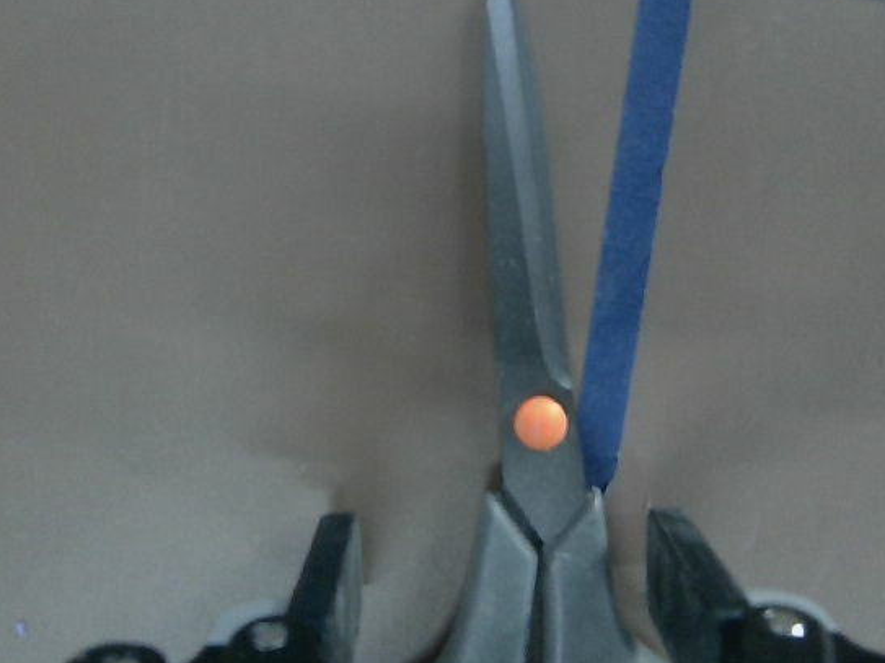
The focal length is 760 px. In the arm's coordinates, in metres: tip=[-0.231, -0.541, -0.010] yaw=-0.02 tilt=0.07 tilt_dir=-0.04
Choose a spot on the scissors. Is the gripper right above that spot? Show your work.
Scissors: pixel (537, 603)
Spot straight below the gripper: (501, 551)
Offset right in the picture ~ 0.005 m
Offset up in the picture ~ -0.003 m
Picture right, in the arm's axes = (cos(yaw), sin(yaw)) = (cos(-0.02), sin(-0.02)) = (1.000, -0.020)
Picture up, in the arm's axes = (-sin(yaw), cos(yaw)) = (0.020, 1.000)
Move = offset right * picture right + offset up * picture up = 0.005 * (1.000, -0.020) + (-0.003) * (0.020, 1.000) = (0.005, -0.003) m
New position = tip + move = (-0.231, -0.541) + (0.005, -0.003) = (-0.226, -0.544) m
Distance to move = sqrt(0.005**2 + (-0.003)**2) = 0.006 m
Lined up (within 0.02 m)? 0.006 < 0.02, so yes
